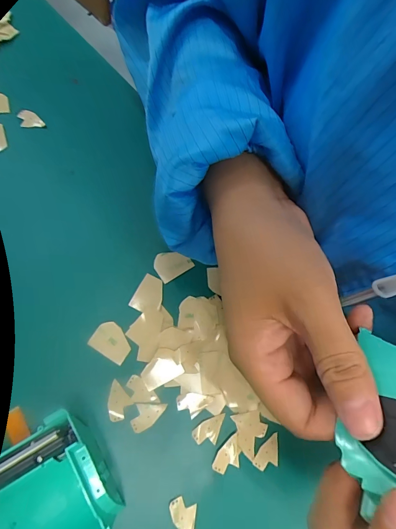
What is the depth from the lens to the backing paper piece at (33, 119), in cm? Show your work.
Edge pixels: (20, 124), (45, 124)
Actual size across the view ≈ 2.3 cm
Apparent size = 45 - 20 = 25 px
Focal length ≈ 340 px
Depth = focal length * actual size / apparent size = 340 * 2.3 / 25 = 31.3 cm
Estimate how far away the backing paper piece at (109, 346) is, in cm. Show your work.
Edge pixels: (95, 330), (129, 353)
Actual size across the view ≈ 3.0 cm
Apparent size = sqrt((129 - 95)^2 + (353 - 330)^2) = 41 px
Depth = focal length * actual size / apparent size = 340 * 3.0 / 41 = 24.9 cm
